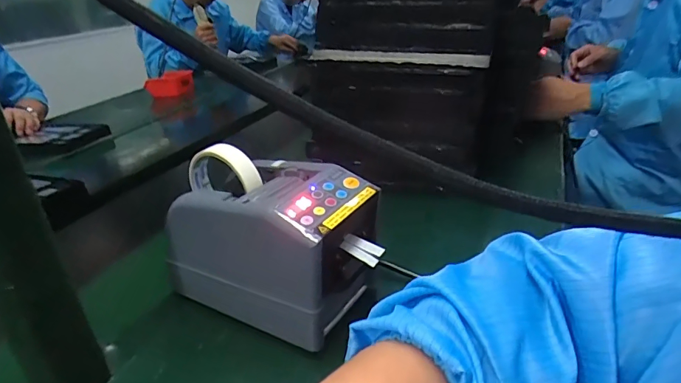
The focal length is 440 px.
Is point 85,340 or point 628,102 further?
point 628,102

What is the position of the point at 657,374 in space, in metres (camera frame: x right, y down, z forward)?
(0.151, 0.087, 0.216)

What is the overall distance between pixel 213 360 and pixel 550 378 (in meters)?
0.268

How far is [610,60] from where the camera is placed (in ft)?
3.875

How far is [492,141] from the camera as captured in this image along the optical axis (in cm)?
79.7

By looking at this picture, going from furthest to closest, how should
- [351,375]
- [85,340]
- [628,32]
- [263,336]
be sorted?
[628,32]
[263,336]
[85,340]
[351,375]

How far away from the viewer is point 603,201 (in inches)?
43.74

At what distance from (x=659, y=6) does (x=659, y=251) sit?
1.014m

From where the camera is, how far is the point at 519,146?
865mm

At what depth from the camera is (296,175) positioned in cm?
42.2

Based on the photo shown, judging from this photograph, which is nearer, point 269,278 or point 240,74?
point 269,278

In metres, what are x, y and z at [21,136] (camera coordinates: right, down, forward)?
(-0.828, -0.144, 1.116)

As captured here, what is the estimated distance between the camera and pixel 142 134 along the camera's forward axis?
153.7 cm

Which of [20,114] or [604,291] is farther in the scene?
[20,114]

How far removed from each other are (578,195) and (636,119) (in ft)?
1.047

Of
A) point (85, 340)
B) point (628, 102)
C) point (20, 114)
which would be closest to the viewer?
point (85, 340)

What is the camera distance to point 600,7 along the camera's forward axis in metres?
1.407

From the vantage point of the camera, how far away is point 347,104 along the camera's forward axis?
66.9 centimetres

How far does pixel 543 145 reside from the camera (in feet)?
3.039

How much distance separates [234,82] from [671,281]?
1.851 metres

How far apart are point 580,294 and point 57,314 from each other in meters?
0.348

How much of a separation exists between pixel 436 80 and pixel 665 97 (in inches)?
18.80

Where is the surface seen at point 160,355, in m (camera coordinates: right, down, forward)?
(-0.163, 0.148, 0.394)
